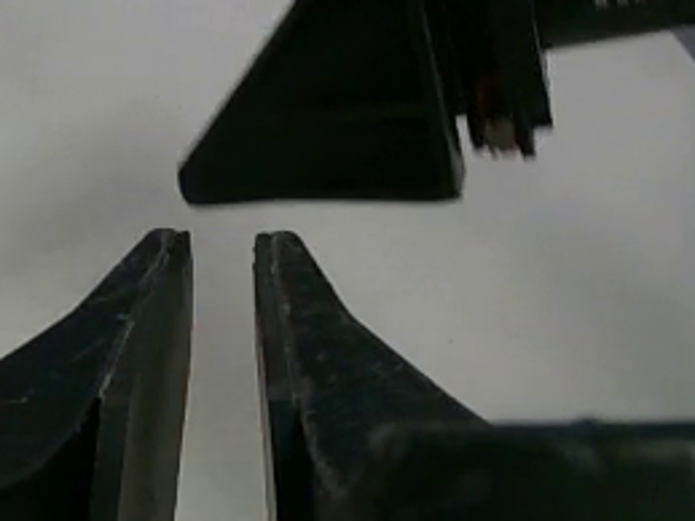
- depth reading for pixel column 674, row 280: 55 cm
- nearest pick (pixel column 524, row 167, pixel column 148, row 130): Pixel column 148, row 130
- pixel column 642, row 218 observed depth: 55 cm
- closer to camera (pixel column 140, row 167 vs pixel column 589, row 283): Pixel column 140, row 167
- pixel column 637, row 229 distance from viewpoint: 55 cm
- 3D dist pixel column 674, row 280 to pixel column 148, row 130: 30 cm
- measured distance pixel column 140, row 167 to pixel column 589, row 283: 23 cm
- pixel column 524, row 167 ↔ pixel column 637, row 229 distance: 8 cm
